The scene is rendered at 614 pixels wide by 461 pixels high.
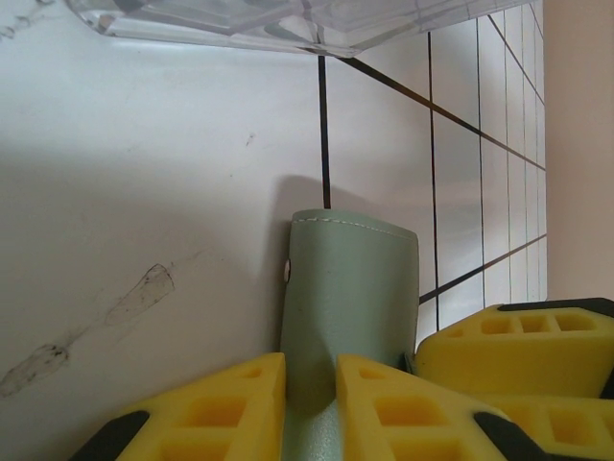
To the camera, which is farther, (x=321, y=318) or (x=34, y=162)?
(x=321, y=318)

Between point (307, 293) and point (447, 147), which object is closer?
point (307, 293)

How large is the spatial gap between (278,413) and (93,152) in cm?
6.4

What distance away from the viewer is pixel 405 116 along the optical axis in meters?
0.18

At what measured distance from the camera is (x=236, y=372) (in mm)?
79

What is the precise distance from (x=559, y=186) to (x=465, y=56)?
0.48 metres

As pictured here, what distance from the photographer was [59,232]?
64mm

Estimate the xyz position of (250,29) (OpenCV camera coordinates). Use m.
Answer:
(-0.014, -0.052, 0.097)

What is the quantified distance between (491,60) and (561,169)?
1.334 ft

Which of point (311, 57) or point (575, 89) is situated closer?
point (311, 57)

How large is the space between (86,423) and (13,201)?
1.59 inches

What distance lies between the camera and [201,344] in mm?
87

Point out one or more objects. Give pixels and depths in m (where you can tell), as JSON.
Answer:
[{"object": "clear box", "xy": [288, 19]}, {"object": "card holder", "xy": [350, 288], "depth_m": 0.102}]

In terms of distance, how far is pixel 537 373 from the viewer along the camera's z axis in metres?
0.12

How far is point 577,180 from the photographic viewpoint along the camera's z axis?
23.87 inches

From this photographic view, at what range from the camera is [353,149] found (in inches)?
5.48

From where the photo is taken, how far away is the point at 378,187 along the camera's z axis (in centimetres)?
15.4

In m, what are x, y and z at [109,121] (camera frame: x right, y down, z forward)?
(-0.037, -0.021, 0.071)
